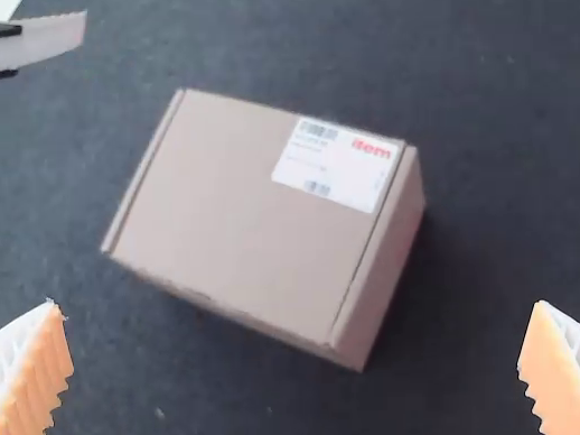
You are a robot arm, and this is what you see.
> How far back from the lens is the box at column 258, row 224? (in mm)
371 millimetres
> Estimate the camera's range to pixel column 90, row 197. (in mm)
530 millimetres
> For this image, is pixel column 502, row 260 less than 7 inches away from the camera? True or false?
False
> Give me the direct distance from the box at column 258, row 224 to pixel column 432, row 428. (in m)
0.18 metres
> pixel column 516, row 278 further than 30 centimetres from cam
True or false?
True
